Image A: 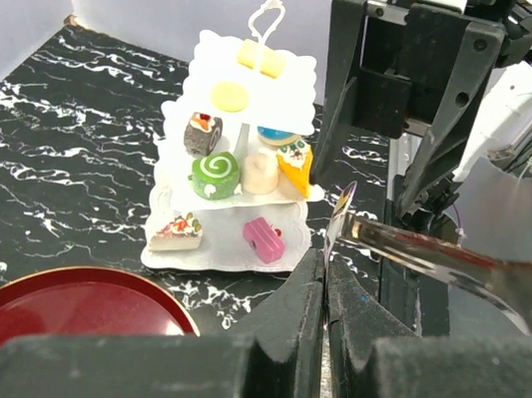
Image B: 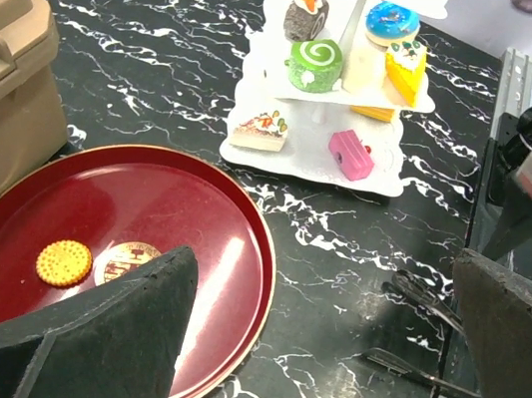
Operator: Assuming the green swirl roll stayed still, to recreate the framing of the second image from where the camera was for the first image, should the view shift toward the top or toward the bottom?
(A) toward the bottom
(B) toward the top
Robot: A
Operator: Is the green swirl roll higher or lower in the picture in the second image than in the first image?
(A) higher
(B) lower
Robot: A
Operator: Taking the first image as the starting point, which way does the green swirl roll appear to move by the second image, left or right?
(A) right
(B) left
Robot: A
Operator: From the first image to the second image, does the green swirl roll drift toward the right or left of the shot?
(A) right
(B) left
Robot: A
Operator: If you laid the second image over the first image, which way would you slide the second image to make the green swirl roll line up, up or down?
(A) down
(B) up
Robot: A
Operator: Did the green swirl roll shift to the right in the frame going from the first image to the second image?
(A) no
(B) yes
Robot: B
